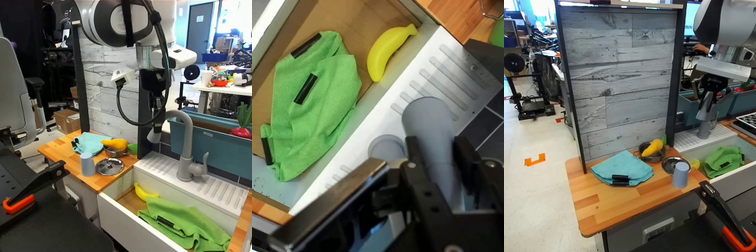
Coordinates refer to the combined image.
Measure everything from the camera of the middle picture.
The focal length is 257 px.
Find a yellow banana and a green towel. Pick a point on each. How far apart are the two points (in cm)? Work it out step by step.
Yellow banana: at (386, 52), depth ≈ 37.1 cm
Green towel: at (315, 108), depth ≈ 37.1 cm
Difference in the image plane ≈ 13.0 cm
Depth difference = 37.1 - 37.1 = 0.0 cm
Straight-line distance = √(difference in the image plane² + depth difference²) = √(13.0² + 0.0²) = 13.0 cm
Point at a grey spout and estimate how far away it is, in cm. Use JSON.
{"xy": [429, 117], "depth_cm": 17.2}
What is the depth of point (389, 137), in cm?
33.2
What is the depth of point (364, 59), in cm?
39.0
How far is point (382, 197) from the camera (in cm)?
11.5
